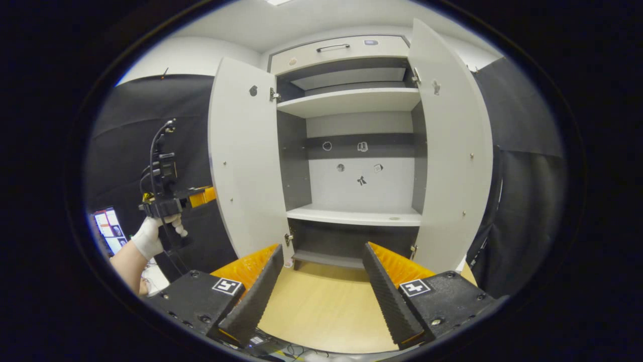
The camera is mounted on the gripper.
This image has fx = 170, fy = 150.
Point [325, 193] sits 73.6 cm from the camera.
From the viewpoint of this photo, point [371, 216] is 48.6 cm away.
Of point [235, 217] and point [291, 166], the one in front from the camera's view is point [235, 217].
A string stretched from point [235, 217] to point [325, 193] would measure 46.0 cm.
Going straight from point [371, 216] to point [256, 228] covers 34.6 cm.
